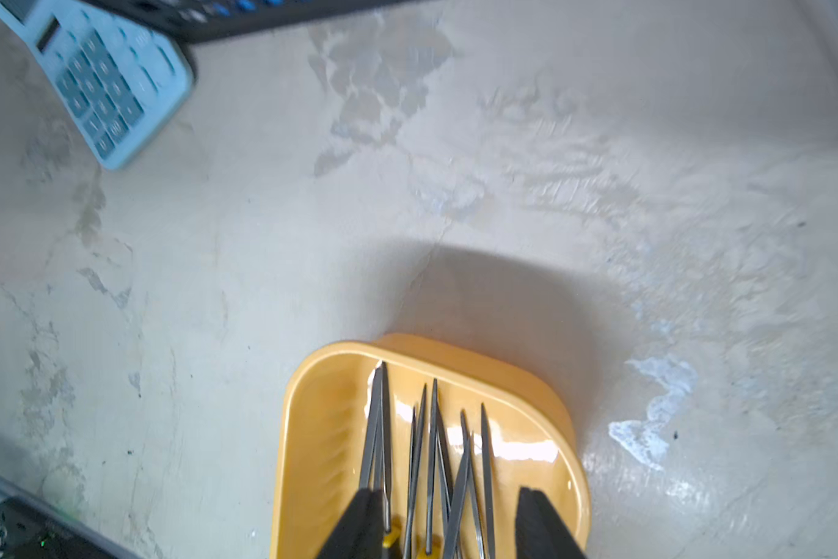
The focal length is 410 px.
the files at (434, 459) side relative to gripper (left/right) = left
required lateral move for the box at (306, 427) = left
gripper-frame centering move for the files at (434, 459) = left: 11 millimeters, down: 126 millimeters
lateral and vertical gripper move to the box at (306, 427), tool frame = left: 86 millimeters, down: 93 millimeters
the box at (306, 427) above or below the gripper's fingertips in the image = above
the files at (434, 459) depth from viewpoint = 266 millimeters
